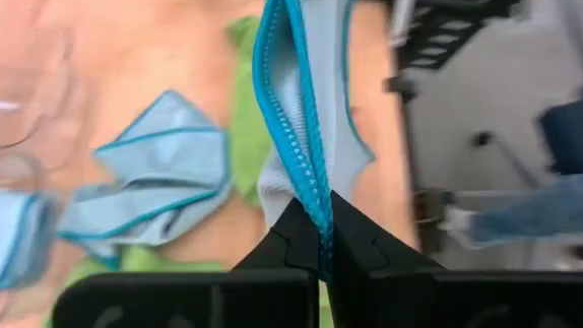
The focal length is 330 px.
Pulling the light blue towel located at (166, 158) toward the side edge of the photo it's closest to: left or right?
left
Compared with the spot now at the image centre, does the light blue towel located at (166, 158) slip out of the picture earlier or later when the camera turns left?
later
